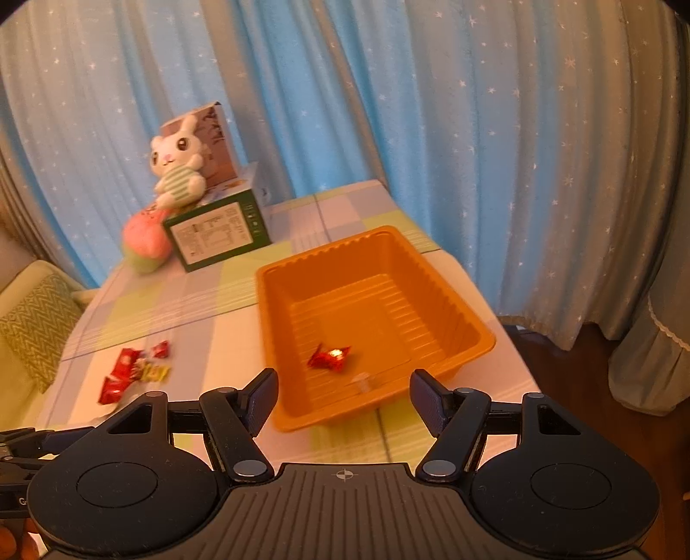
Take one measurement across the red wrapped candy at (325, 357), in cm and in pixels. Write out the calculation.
Physical span ≈ 4.2 cm
Opposite edges: (311, 355), (346, 360)
Span in pixels = √((346 − 311)² + (360 − 355)²) = 35 px
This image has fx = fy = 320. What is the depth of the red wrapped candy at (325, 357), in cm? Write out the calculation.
Distance from the camera = focal length × physical span / span in pixels = 320 × 4.2 / 35 = 38.4 cm
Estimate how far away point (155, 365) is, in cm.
41.9
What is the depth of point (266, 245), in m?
0.64
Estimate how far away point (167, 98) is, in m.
0.70
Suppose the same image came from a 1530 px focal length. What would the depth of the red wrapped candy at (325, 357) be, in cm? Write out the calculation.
Distance from the camera = focal length × physical span / span in pixels = 1530 × 4.2 / 35 = 183.6 cm
